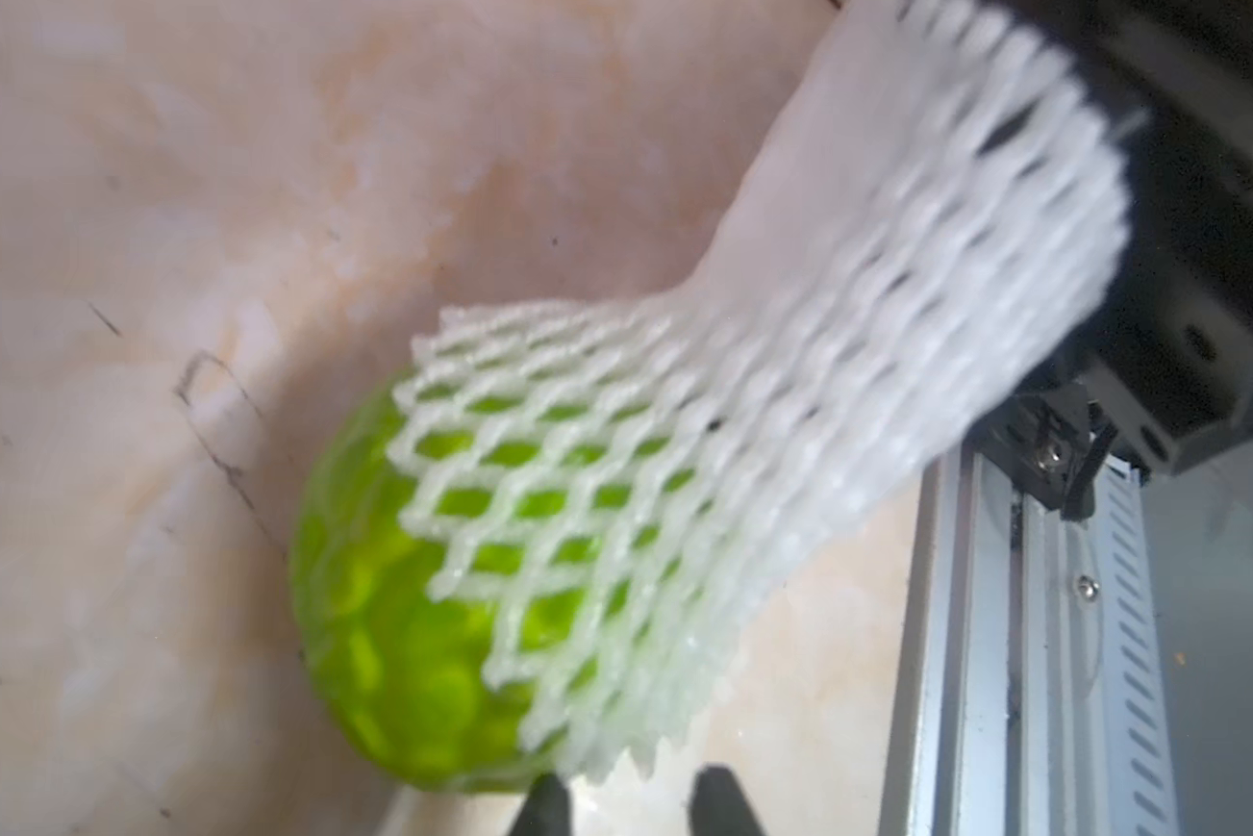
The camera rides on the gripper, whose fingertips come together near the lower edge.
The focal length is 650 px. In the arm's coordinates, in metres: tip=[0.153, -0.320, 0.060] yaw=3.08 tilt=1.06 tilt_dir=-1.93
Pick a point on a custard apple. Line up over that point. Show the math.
Custard apple: at (393, 606)
Where the gripper would land: (516, 814)
Gap right in the image: about -0.037 m
Gap up in the image: about 0.022 m
Image right, in the arm's axes = (cos(yaw), sin(yaw)) = (cos(3.08), sin(3.08)) = (-0.998, 0.062)
Image up, in the arm's axes = (-sin(yaw), cos(yaw)) = (-0.062, -0.998)
Move = gap right * image right + gap up * image up = -0.037 * (-0.998, 0.062) + 0.022 * (-0.062, -0.998) = (0.036, -0.024) m
New position = tip + move = (0.153, -0.320) + (0.036, -0.024) = (0.189, -0.344) m
Distance to move = sqrt(0.036^2 + (-0.024)^2) = 0.043 m
Lined up already (within 0.02 m)? 0.043 >= 0.02, so no
